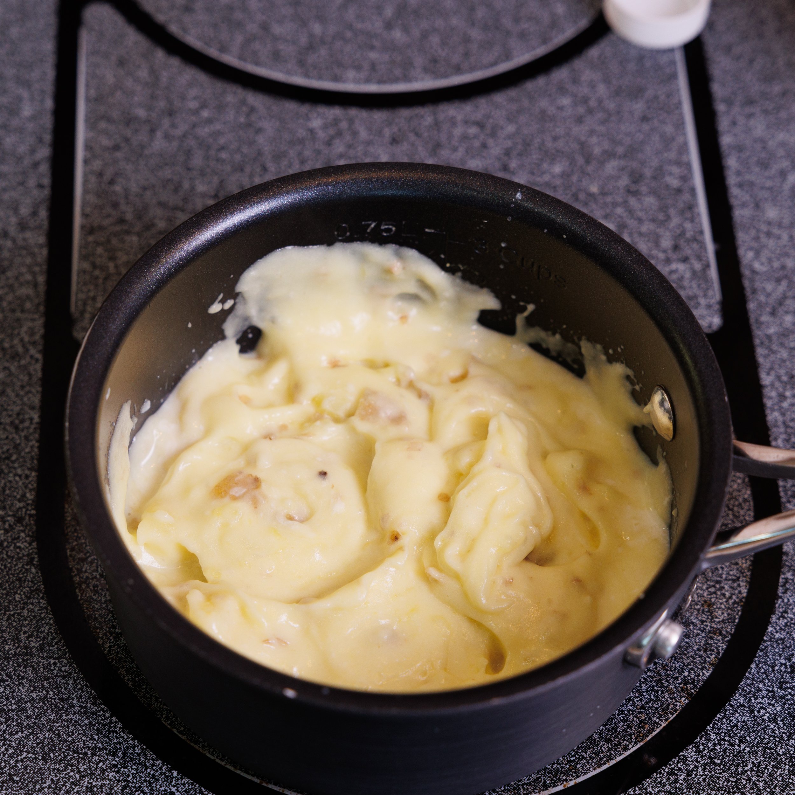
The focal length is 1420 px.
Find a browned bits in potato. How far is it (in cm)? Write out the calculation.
Position in the image: (236, 486)
Edges: (212, 492), (261, 480)
Size in pixels = sqrt((261 - 212)**2 + (492 - 480)**2) = 50 px
Physical size ~ 1.3 cm
Depth = focal length * physical size / size in pixels = 1420 * 1.3 / 50 = 36.9 cm
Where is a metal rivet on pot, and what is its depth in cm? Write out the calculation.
Position in the image: (660, 412)
Edges: (655, 386), (667, 440)
Size in pixels = sqrt((667 - 655)**2 + (440 - 386)**2) = 55 px
Physical size ~ 1.4 cm
Depth = focal length * physical size / size in pixels = 1420 * 1.4 / 55 = 36.1 cm
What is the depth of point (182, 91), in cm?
47.7
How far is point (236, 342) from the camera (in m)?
0.398
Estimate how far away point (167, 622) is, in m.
0.298
